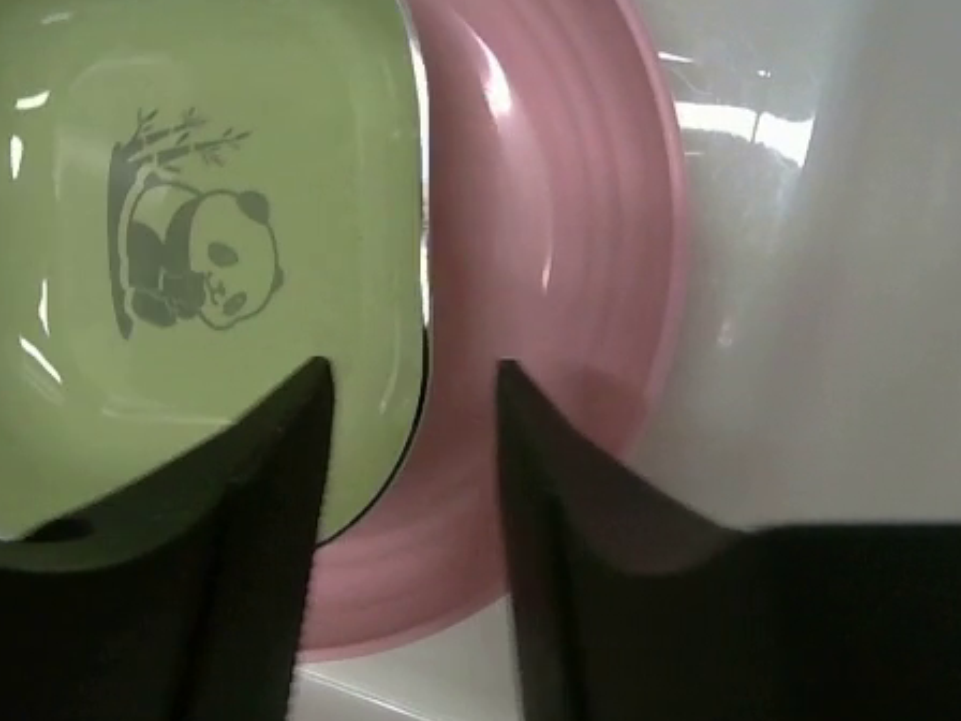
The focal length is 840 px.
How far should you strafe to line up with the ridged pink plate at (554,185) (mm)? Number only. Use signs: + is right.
+29
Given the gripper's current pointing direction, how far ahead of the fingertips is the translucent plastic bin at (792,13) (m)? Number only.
0.072
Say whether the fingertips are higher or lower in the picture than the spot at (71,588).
higher
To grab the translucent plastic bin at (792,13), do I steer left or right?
right
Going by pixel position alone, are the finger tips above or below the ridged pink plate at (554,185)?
below
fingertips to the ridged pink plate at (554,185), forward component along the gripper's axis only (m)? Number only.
0.049
